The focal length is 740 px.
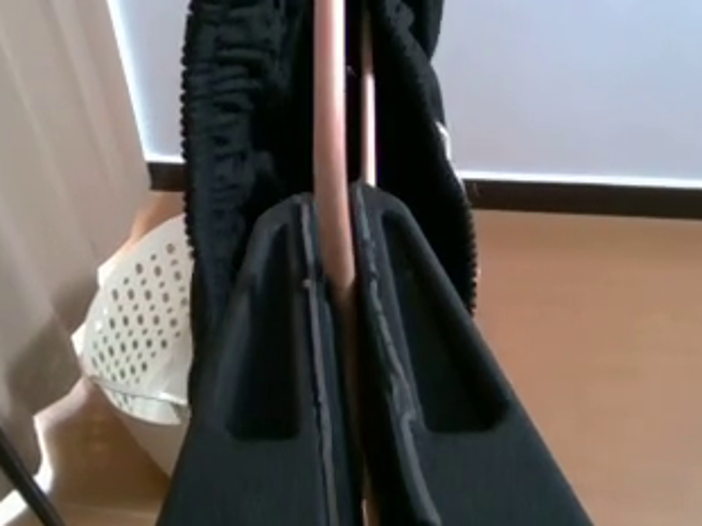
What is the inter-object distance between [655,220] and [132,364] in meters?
1.152

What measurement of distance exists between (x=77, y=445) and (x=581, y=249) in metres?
1.109

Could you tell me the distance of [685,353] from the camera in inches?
55.82

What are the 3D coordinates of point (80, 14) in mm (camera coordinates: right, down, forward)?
(-531, -486, 1369)

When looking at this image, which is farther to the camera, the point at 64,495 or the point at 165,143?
the point at 165,143

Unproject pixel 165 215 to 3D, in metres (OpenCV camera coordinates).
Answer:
(-0.473, -0.122, 1.813)

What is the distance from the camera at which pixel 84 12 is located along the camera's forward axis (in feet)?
4.561

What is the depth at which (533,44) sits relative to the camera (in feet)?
4.650

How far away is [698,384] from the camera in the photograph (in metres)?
1.370

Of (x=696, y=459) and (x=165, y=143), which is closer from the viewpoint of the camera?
(x=696, y=459)

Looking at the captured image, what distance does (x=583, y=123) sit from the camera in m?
1.522

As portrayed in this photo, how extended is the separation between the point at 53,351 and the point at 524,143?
105.8 centimetres

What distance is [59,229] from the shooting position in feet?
4.538

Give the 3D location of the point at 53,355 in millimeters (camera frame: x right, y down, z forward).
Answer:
(-592, 182, 1398)

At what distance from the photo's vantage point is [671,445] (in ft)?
4.237

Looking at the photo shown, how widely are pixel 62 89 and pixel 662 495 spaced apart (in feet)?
4.150

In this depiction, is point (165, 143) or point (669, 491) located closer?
point (669, 491)

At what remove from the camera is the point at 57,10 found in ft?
4.209

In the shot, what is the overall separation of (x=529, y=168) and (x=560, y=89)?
207 millimetres

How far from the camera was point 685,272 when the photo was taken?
1.556 m

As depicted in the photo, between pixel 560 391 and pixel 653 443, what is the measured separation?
6.80 inches
